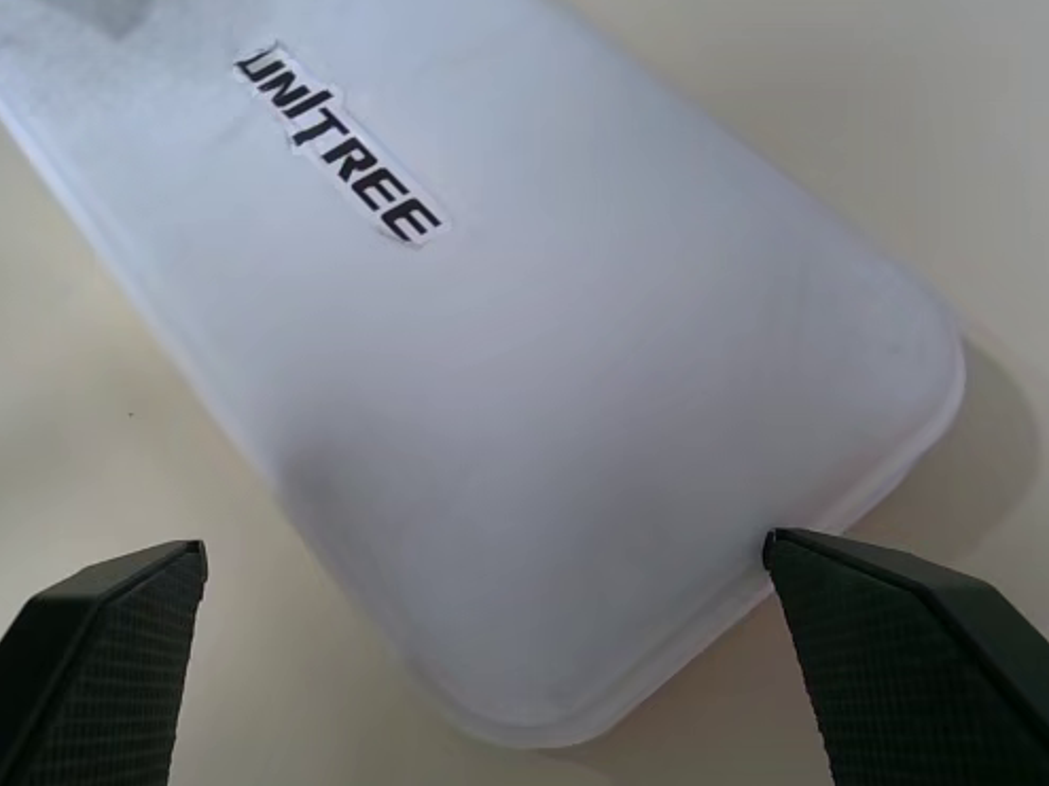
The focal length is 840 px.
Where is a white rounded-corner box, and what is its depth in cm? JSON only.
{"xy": [532, 342], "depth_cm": 11.3}
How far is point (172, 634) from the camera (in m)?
0.09
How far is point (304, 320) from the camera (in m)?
0.12
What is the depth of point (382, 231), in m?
0.13
